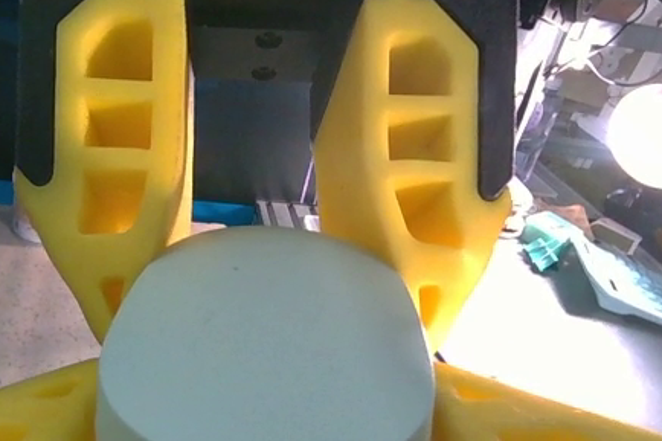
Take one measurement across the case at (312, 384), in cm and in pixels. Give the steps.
Actual size ~ 3.7 cm
Edge pixels: (98, 384), (433, 384)
Size in pixels = 433 - 98 = 335 px
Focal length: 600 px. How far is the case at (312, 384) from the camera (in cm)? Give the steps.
Distance from the camera = focal length * actual size / size in pixels = 600 * 3.7 / 335 = 6.6 cm
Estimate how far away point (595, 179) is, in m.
1.136
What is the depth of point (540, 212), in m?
0.878
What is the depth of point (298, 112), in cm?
73.1
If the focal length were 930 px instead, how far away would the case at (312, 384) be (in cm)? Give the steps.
Distance from the camera = focal length * actual size / size in pixels = 930 * 3.7 / 335 = 10.3 cm
